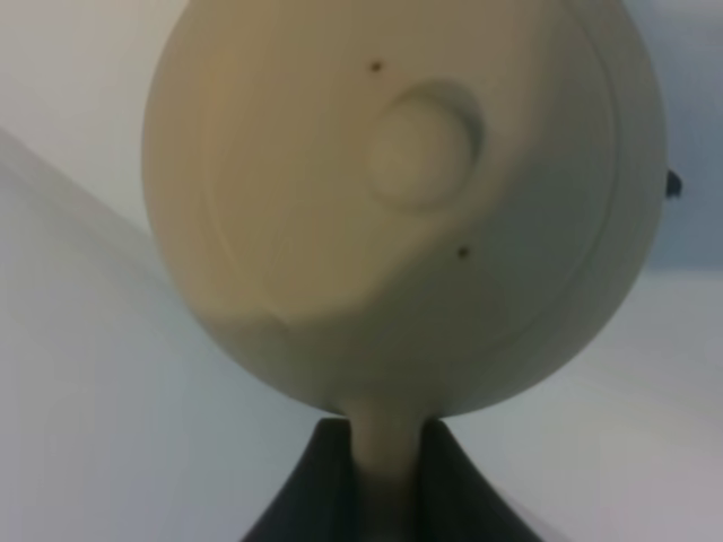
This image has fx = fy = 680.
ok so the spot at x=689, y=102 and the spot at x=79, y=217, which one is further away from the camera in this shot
The spot at x=79, y=217.
